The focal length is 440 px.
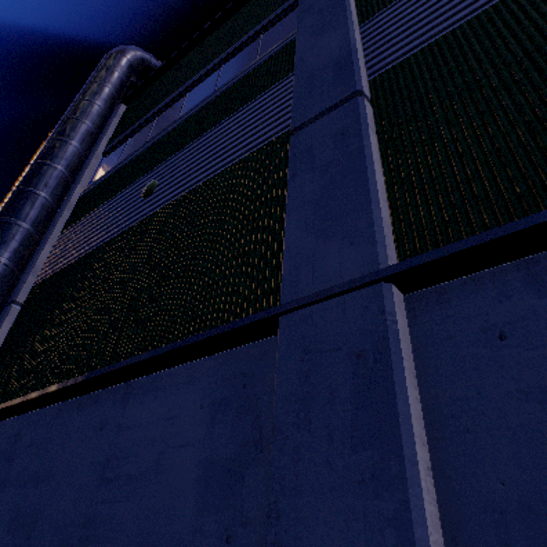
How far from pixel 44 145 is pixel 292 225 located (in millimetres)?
7653

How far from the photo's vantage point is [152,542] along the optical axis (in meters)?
3.65

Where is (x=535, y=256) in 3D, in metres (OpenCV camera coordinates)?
(1.59, -0.13, 2.85)

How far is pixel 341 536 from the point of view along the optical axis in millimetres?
2568

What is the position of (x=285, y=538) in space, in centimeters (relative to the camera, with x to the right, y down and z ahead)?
(5, 147, 276)

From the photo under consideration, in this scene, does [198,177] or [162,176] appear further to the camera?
[162,176]

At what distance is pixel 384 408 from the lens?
2.76 metres

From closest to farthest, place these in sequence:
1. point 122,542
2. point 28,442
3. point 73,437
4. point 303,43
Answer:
point 122,542, point 73,437, point 28,442, point 303,43

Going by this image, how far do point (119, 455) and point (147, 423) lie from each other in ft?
1.32

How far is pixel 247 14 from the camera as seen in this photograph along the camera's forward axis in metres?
10.0

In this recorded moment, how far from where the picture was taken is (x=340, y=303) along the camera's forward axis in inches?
132

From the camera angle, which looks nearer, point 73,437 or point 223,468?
point 223,468

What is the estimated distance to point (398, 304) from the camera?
317 cm

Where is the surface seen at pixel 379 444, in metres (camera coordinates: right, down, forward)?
(0.57, 0.92, 2.68)

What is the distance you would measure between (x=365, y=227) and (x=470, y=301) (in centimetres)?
97

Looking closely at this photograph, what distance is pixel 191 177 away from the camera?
6.91 meters

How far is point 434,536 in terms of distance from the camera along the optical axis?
7.92 feet

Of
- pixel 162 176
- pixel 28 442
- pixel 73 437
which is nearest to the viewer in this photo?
pixel 73 437

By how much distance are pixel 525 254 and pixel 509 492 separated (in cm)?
134

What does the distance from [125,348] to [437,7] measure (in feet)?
18.0

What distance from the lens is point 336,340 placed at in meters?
3.21

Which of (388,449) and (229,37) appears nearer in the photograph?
(388,449)

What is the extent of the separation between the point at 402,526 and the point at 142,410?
9.51 feet
